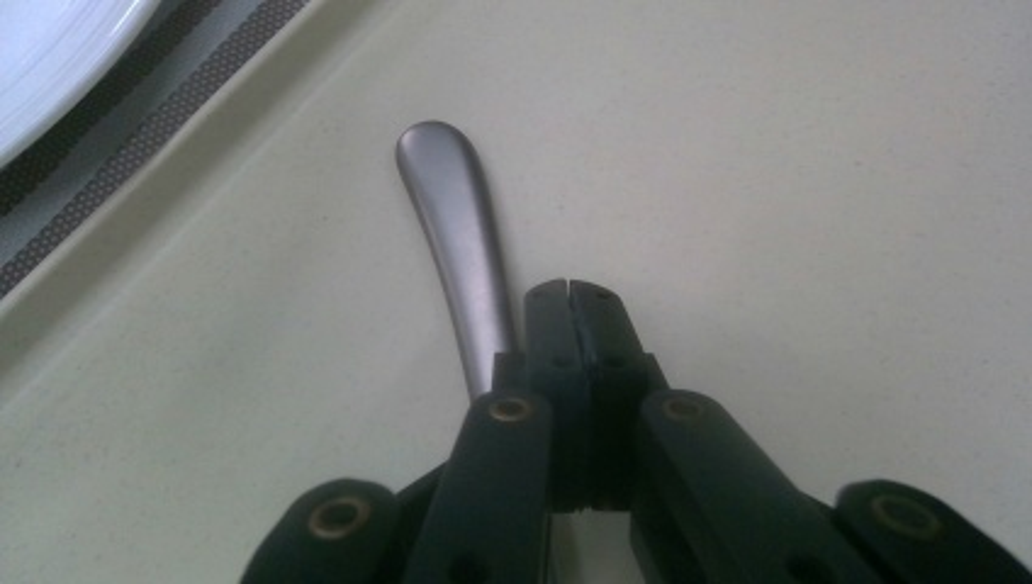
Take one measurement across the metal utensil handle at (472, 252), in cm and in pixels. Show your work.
True size ≈ 1.4 cm
Opposite edges: (436, 264), (497, 245)
Apparent size = √((497 - 436)² + (264 - 245)²) = 64 px
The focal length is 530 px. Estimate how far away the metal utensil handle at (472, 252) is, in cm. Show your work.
Distance from the camera = focal length · true size / apparent size = 530 · 1.4 / 64 = 11.6 cm
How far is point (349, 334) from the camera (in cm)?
11.9
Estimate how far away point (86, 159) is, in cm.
13.8
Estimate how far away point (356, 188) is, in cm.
12.9
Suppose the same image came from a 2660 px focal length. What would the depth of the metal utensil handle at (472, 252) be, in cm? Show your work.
Distance from the camera = focal length · true size / apparent size = 2660 · 1.4 / 64 = 58.2 cm
